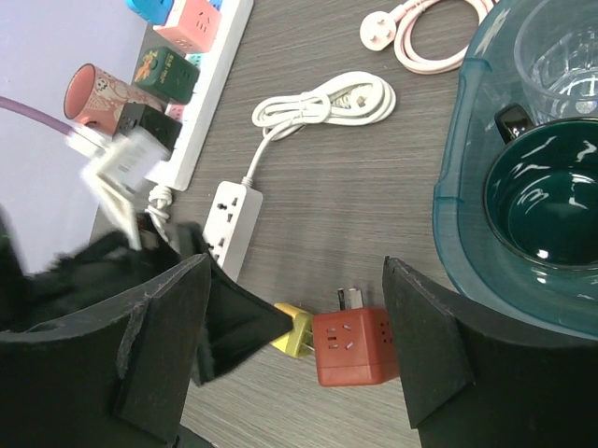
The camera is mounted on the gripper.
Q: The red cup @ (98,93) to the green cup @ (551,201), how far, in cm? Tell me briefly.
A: roughly 55.1 centimeters
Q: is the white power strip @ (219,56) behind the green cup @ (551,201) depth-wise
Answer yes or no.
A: Yes
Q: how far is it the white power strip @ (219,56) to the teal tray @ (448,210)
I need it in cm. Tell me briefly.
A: My estimate is 40.9 centimeters.
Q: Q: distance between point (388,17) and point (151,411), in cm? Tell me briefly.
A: Just about 39.3 centimeters.
